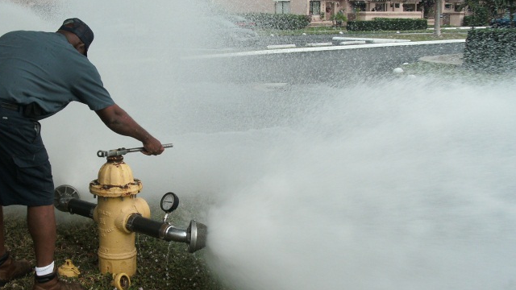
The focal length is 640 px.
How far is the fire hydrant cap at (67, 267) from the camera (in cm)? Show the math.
Edges: (57, 271), (80, 271)
Actual size ≈ 13.1 cm
Size in the image = 80 - 57 = 23 px
Depth = focal length · actual size / size in the image = 640 · 13.1 / 23 = 364.5 cm
